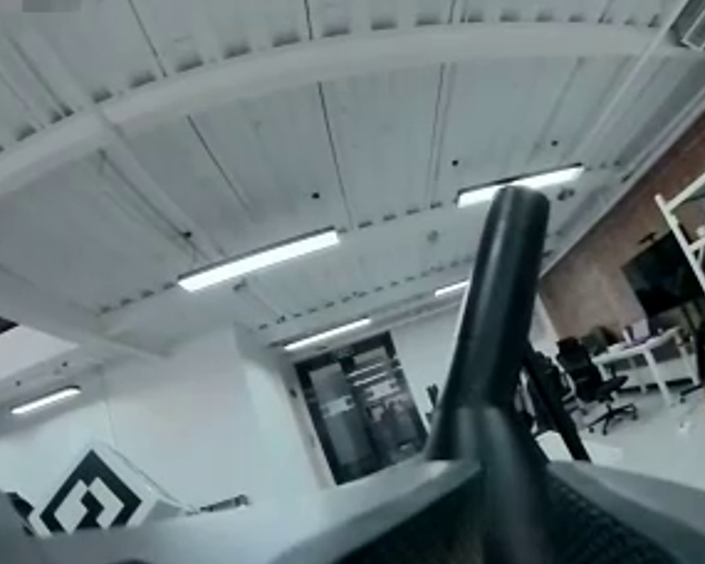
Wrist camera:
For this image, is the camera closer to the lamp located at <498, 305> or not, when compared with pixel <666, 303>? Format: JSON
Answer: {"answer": true}
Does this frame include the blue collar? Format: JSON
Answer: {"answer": false}
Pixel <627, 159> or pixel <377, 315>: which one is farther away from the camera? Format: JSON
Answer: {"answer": "pixel <377, 315>"}
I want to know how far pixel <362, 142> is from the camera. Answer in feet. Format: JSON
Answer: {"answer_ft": 8.3}
